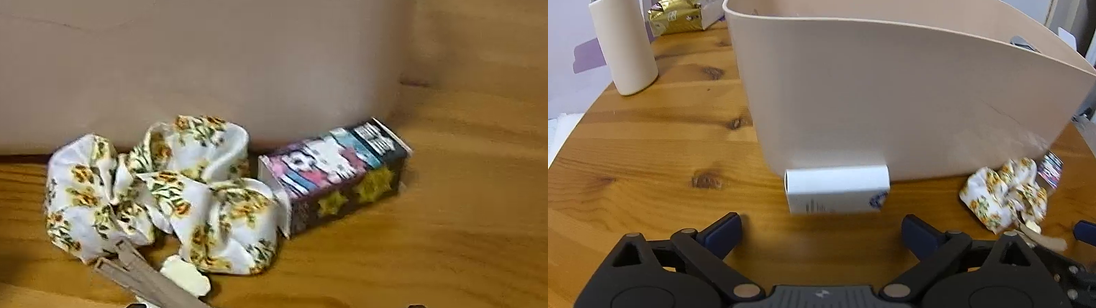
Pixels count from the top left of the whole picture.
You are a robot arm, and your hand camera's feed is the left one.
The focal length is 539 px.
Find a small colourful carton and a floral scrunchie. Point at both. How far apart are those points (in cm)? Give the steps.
Small colourful carton: at (334, 175), depth ≈ 18.2 cm
Floral scrunchie: at (162, 201), depth ≈ 17.4 cm
Gap across the image ≈ 5.8 cm
Depth gap = 18.2 - 17.4 = 0.8 cm
Distance = sqrt(gap across the image^2 + depth gap^2) = sqrt(5.8^2 + 0.8^2) = 5.9 cm
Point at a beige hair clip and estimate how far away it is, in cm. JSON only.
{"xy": [179, 305], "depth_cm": 16.0}
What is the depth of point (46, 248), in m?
0.185
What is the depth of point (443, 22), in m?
0.323
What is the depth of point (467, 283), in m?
0.179
